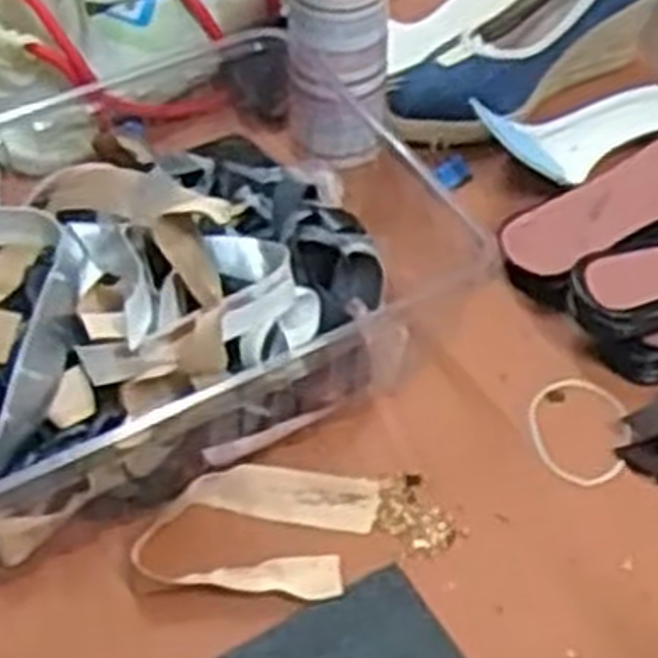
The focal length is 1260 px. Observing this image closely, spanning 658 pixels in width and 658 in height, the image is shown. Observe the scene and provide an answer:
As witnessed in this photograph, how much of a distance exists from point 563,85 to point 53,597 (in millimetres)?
513

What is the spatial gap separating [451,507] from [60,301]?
0.790 ft

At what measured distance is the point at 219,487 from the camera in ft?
2.24

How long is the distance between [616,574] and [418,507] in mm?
110

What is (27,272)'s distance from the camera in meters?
0.71

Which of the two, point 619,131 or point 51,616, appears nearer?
point 51,616

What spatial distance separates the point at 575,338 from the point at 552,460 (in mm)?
91

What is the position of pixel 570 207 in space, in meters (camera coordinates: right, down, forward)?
(0.155, -0.078, 0.803)

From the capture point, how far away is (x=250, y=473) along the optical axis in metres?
0.69

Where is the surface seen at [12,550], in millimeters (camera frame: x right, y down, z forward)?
(-161, 112, 645)

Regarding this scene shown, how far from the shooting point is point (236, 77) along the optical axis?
2.916ft

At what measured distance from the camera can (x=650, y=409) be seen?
71.6 centimetres

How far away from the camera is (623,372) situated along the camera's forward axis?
29.29 inches

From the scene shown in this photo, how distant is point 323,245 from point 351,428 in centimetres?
10.7

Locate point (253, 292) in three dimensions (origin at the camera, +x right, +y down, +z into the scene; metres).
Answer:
(-0.039, -0.019, 0.657)

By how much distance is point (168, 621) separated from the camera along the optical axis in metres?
0.64

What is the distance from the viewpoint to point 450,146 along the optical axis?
0.86 metres

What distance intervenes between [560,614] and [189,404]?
0.722ft

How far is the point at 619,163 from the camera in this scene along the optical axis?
0.84 m
